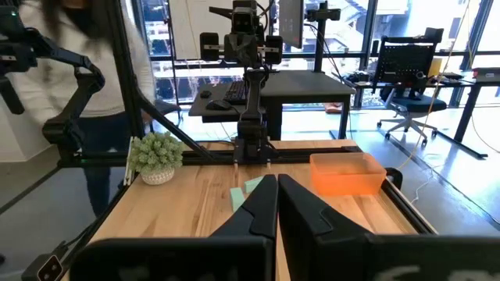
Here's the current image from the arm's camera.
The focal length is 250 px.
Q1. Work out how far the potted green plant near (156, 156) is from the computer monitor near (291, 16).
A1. Around 90.0 cm.

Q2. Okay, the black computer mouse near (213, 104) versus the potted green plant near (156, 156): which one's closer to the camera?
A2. Pretty sure it's the potted green plant.

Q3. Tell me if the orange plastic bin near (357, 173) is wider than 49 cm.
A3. No

